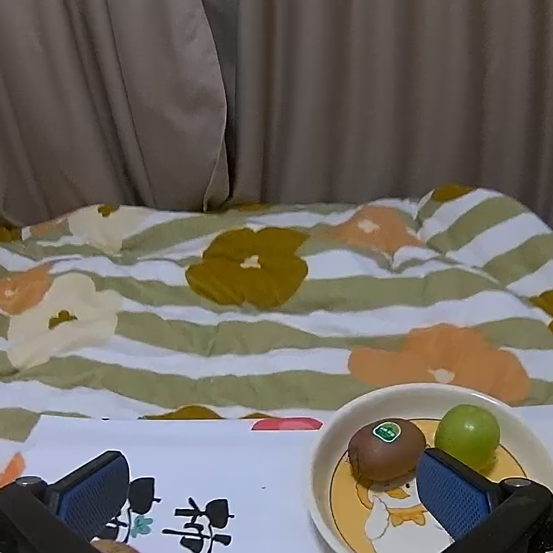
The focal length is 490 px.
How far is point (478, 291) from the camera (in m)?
0.834
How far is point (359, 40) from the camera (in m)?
1.076
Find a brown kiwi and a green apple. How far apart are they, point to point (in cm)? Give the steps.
Brown kiwi: pixel (386, 448), depth ~ 34.4 cm
Green apple: pixel (467, 435), depth ~ 34.3 cm
Gap across the image ~ 6.4 cm
Depth gap = 34.4 - 34.3 = 0.1 cm
Total distance = sqrt(gap across the image**2 + depth gap**2) = sqrt(6.4**2 + 0.1**2) = 6.4 cm
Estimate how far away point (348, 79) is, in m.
1.155
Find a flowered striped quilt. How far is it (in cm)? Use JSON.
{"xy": [213, 309], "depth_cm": 92.2}
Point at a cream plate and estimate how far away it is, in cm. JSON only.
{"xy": [534, 453], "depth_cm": 34.4}
